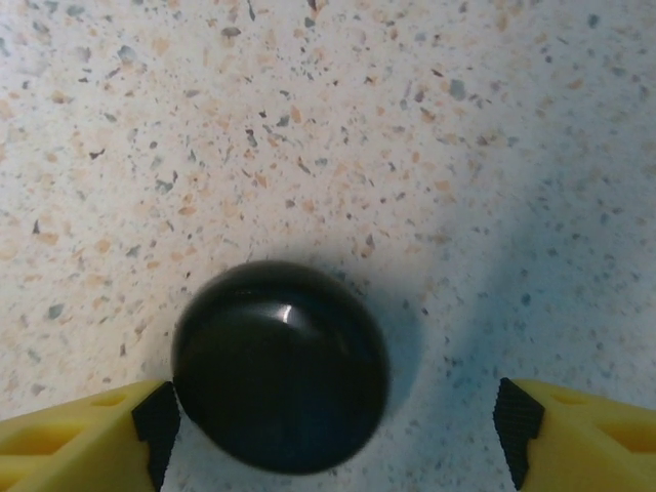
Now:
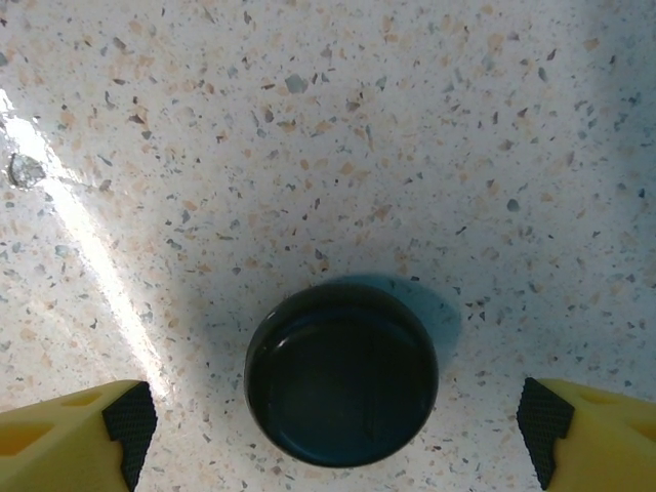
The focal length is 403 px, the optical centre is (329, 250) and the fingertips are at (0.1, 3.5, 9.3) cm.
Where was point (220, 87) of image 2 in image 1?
[402, 40]
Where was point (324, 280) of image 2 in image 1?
[357, 265]
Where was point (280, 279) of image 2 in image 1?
[321, 238]
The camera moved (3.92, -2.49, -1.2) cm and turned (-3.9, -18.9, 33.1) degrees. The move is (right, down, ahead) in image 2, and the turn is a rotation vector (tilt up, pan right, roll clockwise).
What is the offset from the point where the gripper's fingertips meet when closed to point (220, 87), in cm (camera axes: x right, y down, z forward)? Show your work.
Same point in image 1: (402, 40)
Lens distortion: small
With the camera's turn undone = (402, 40) rotated by (3.9, 18.9, -33.1) degrees = (394, -57)
Shift in x = 394 - 220 = 174 px
Pixels from centre = 394 - 329 = 65 px
Depth = (focal length * move right - pixels from centre * move ahead) / shift = (403 * 3.92 - 65 * (-1.2)) / 174 = (1579.76 - (-78)) / 174 = 1657.76 / 174 = 9.5 cm
Right of the camera = (x - centre x) * depth / focal length = (220 - 329) * 9.5 / 403 = -2.6 cm
Down from the camera = (y - centre y) * depth / focal length = (87 - 250) * 9.5 / 403 = -3.8 cm
From the fingertips = (right, down, depth) - fingertips = (-2.6, -3.8, 9.5) - (0.1, 3.5, 9.3) = (-2.7, -7.3, 0.2) cm
If I closed now, would that point be between the fingertips? no
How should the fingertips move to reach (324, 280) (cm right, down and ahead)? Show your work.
Same point in image 1: (357, 265)
Lens distortion: small
With the camera's turn undone = (357, 265) rotated by (3.9, 18.9, -33.1) degrees = (487, 180)
Shift in x = 487 - 324 = 163 px
Pixels from centre = 487 - 329 = 158 px
Depth = (focal length * move right - pixels from centre * move ahead) / shift = (403 * 3.92 - 158 * (-1.2)) / 163 = (1579.76 - (-189.6)) / 163 = 1769.36 / 163 = 10.9 cm
Right of the camera = (x - centre x) * depth / focal length = (324 - 329) * 10.9 / 403 = -0.1 cm
Down from the camera = (y - centre y) * depth / focal length = (280 - 250) * 10.9 / 403 = 0.8 cm
From the fingertips = (right, down, depth) - fingertips = (-0.1, 0.8, 10.9) - (0.1, 3.5, 9.3) = (-0.2, -2.7, 1.6) cm
If I closed now, would that point be between the fingertips? no
